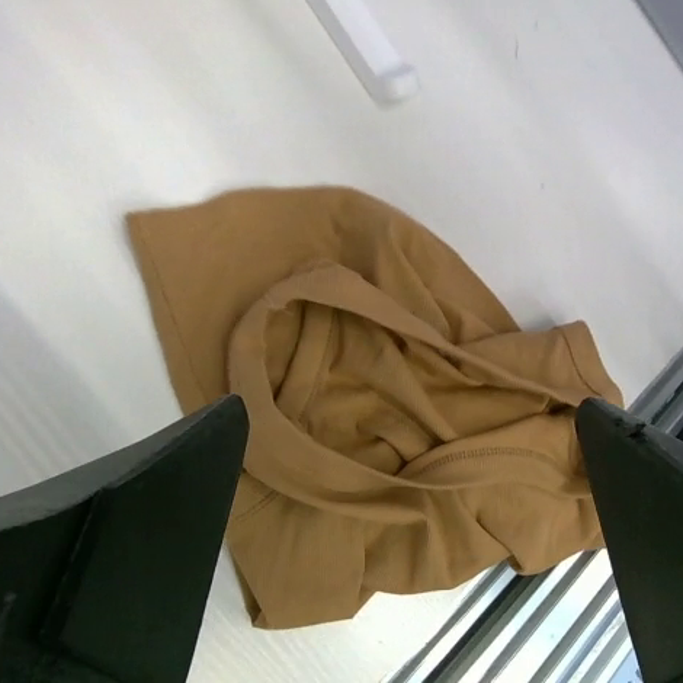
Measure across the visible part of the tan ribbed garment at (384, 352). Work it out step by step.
Physical size ≈ 27.3 cm
Endpoints: (345, 189), (441, 588)
Size in the image = √((441 - 345)² + (588 - 189)²) = 410 px
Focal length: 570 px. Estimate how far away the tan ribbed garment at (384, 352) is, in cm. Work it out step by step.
Depth = focal length · physical size / size in the image = 570 · 27.3 / 410 = 38.0 cm
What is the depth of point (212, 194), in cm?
36.9
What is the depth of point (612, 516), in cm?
12.6
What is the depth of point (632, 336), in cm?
48.4
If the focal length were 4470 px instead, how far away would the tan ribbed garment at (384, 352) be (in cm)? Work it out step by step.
Depth = focal length · physical size / size in the image = 4470 · 27.3 / 410 = 297.6 cm
